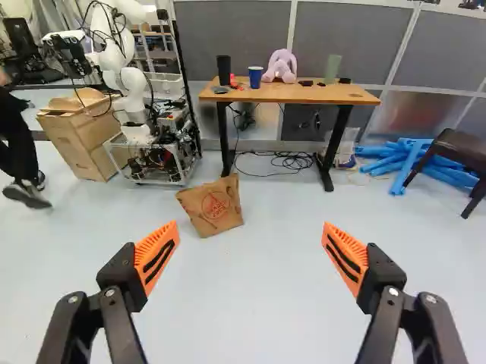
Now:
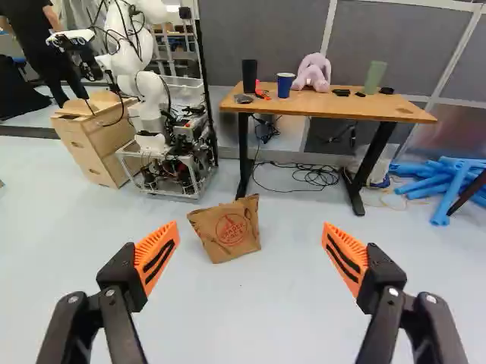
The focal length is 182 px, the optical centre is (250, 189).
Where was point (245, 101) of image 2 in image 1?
[222, 92]
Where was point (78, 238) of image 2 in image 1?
[71, 226]
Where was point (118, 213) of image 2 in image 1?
[108, 203]
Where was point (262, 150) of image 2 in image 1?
[242, 140]
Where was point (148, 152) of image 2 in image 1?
[134, 142]
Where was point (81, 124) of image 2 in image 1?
[68, 119]
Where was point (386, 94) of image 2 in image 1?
[344, 83]
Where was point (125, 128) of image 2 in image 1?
[110, 123]
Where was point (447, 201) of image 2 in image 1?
[403, 174]
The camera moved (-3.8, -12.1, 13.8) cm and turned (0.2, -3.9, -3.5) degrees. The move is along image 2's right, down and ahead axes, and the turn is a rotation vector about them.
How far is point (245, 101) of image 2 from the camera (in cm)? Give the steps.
Same point in image 1: (222, 92)
Lens distortion: small
With the camera's turn undone = (222, 92) rotated by (-0.2, 3.9, 3.5) degrees = (240, 92)
Shift in y = 92 − 101 = -9 px, too small to triangulate
Depth by eye ≈ 94.5 cm
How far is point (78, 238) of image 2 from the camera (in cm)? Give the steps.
Same point in image 1: (71, 226)
Lens distortion: small
With the camera's turn undone = (71, 226) rotated by (-0.2, 3.9, 3.5) degrees = (92, 214)
Shift in y = 214 − 238 = -24 px
Pixels from centre = 214 − 189 = 25 px
Depth = (focal length × move down − pixels from centre × move ahead) / shift = (182 × (-12.1) − 25 × 13.8) / (-24) = (-2202.2 − 345) / (-24) = -2547.2 / (-24) = 106.1 cm
